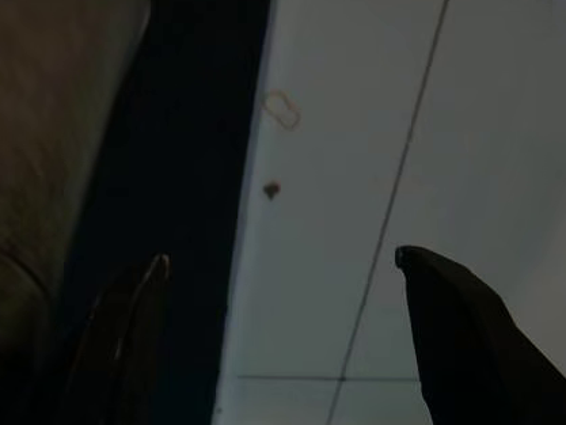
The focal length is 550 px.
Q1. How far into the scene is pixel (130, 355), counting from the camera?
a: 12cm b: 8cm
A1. b

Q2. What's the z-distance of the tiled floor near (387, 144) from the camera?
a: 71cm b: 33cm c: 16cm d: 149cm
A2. a

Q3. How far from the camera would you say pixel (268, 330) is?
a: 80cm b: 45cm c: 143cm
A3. a

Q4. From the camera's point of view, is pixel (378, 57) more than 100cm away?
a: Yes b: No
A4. b

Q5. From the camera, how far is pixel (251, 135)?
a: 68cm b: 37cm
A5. a

